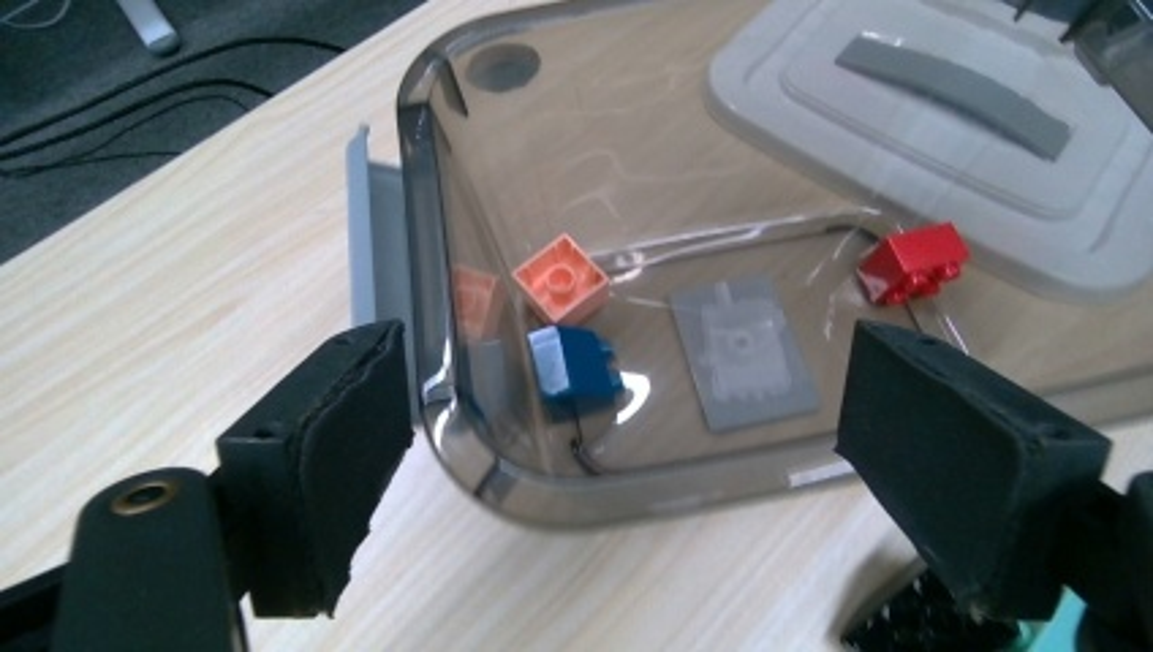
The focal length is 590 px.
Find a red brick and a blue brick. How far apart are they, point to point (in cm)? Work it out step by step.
Red brick: pixel (915, 259), depth ≈ 25.2 cm
Blue brick: pixel (575, 368), depth ≈ 23.8 cm
Offset across the image ≈ 15.3 cm
Depth offset = 25.2 − 23.8 = 1.4 cm
Straight-line distance = √(offset across the image² + depth offset²) = √(15.3² + 1.4²) = 15.4 cm
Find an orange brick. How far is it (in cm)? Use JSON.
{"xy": [561, 278], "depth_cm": 26.9}
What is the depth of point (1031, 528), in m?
0.064
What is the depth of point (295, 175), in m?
0.336
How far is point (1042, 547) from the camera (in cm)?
6.5
